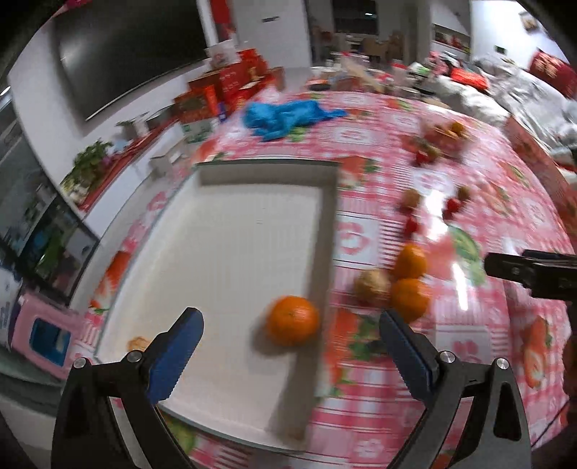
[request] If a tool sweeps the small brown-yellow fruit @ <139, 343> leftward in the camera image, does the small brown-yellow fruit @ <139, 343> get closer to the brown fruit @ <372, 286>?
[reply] no
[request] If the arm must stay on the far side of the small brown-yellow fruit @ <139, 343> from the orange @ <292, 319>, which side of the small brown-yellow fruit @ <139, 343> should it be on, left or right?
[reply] left
